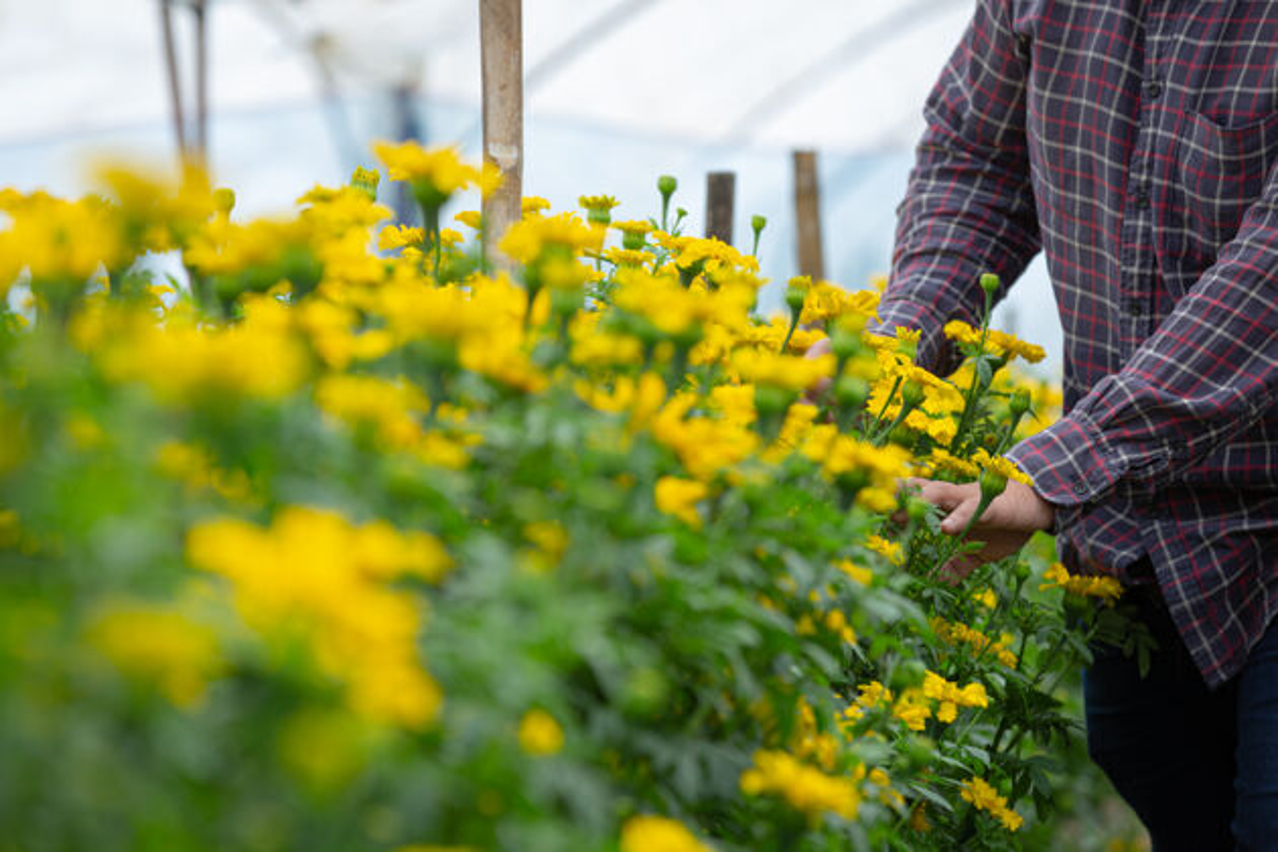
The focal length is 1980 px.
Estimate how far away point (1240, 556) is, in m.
1.772
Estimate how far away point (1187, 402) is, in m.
1.619
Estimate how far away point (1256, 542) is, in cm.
178.2
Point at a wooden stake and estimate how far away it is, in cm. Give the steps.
Position in the image: (808, 216)
Edges: (804, 151), (814, 280)
Size in pixels = √((814 - 804)² + (280 - 151)²) = 129 px
Real size ≈ 22.0 cm
Distance = focal length × real size / size in pixels = 1980 × 22.0 / 129 = 337.7 cm
